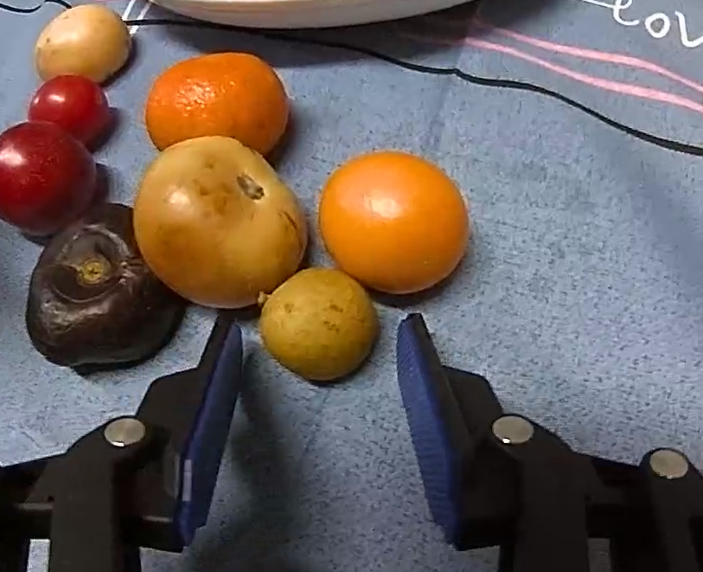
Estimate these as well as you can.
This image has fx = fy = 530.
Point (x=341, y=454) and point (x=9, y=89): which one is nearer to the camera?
point (x=341, y=454)
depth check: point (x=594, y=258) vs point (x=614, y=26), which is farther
point (x=614, y=26)
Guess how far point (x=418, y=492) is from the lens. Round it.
approx. 0.11 metres
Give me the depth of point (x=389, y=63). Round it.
approx. 0.18 metres
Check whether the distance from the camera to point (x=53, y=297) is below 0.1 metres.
no
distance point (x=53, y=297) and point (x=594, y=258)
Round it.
approx. 0.15 metres
